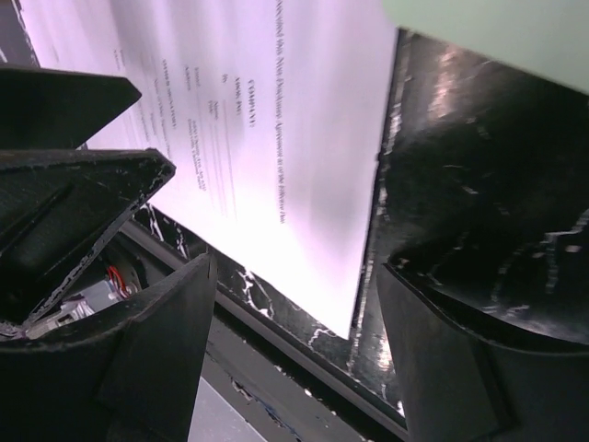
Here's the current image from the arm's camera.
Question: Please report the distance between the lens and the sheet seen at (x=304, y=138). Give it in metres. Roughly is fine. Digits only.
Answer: 0.15

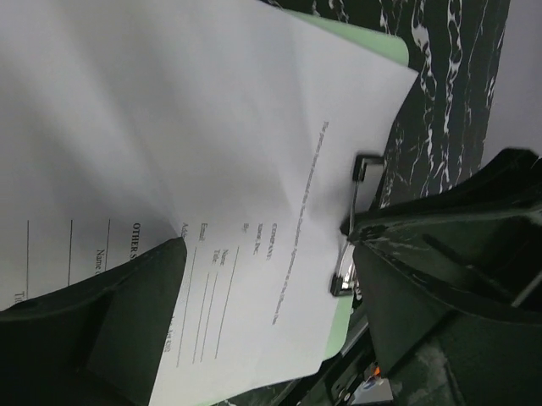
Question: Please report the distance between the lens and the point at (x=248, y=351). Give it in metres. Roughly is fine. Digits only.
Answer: 0.22

